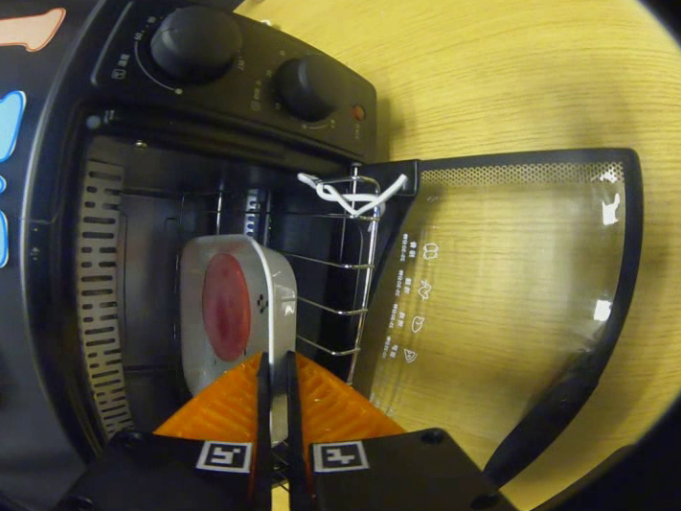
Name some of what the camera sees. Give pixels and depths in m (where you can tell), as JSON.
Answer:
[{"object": "oven", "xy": [227, 119], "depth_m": 0.112}, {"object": "plate", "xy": [238, 311]}, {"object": "open door", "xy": [506, 282], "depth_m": 0.145}]

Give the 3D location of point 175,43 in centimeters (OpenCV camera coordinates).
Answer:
(-5.9, -9.3, 7.7)

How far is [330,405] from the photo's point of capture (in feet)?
0.33

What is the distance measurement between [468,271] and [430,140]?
0.10 m

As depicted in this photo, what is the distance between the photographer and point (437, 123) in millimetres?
180

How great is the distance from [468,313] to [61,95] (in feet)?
0.72

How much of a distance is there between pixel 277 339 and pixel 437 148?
159mm

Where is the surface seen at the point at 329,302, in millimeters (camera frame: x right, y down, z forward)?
(-5, 30, 172)

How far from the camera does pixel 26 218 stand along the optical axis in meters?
0.07

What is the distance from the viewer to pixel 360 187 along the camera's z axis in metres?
0.16

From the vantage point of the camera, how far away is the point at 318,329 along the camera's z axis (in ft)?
0.58

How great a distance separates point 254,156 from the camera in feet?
0.43

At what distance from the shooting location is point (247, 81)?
0.374 ft

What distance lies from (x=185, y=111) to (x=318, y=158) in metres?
0.08

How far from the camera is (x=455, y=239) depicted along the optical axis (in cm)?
16.8

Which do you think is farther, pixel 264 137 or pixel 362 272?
pixel 362 272

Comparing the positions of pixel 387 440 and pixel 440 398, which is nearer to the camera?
pixel 387 440
